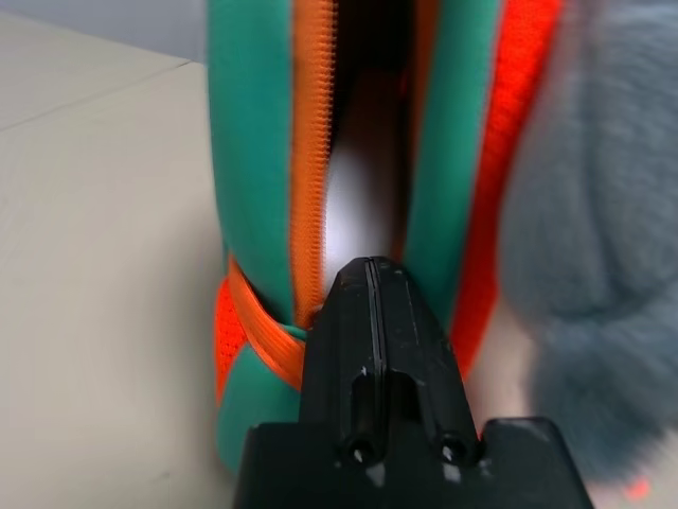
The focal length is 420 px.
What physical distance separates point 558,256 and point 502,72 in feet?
0.138

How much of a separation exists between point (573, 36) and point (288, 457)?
3.83 inches

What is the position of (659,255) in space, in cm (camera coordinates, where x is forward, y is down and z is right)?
(7.6, 0.0, 5.9)

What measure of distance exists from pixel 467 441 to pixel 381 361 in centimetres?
2.2

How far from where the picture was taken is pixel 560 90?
0.285ft

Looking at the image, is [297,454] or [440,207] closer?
[297,454]

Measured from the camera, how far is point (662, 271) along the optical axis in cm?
7.6

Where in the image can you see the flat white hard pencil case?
(360, 202)

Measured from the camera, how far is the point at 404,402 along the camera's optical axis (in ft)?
0.256

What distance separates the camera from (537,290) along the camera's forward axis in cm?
9.6

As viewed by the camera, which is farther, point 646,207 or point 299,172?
point 299,172

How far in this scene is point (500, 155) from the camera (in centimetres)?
9.8

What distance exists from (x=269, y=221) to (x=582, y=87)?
7.7cm

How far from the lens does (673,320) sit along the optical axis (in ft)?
0.244

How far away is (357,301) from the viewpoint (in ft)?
0.328

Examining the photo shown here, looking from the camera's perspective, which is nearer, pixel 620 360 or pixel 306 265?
pixel 620 360

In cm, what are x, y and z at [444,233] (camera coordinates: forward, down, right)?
(10.5, -0.6, 2.6)

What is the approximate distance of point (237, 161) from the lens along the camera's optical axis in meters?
0.108
